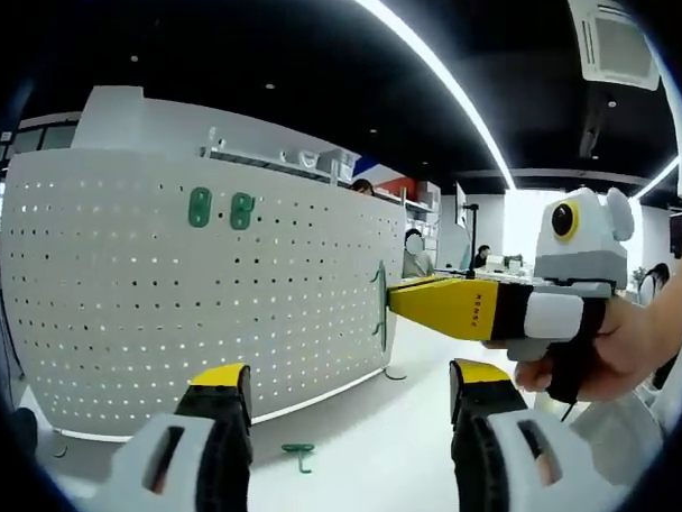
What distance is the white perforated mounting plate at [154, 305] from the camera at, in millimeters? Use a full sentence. From the lens, the white perforated mounting plate at [154, 305] is about 197mm away.
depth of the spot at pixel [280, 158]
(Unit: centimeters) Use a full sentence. From where the picture was taken, the spot at pixel [280, 158] is about 236.8cm away.
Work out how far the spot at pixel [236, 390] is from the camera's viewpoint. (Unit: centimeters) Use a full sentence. The distance between the lens and the spot at pixel [236, 390] is 8.0cm.
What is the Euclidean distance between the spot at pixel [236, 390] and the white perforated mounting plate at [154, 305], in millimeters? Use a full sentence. A string stretched from the spot at pixel [236, 390] to the white perforated mounting plate at [154, 305] would measure 199mm.
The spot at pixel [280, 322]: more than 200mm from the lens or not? Yes.
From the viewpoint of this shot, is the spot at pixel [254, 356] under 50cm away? Yes.
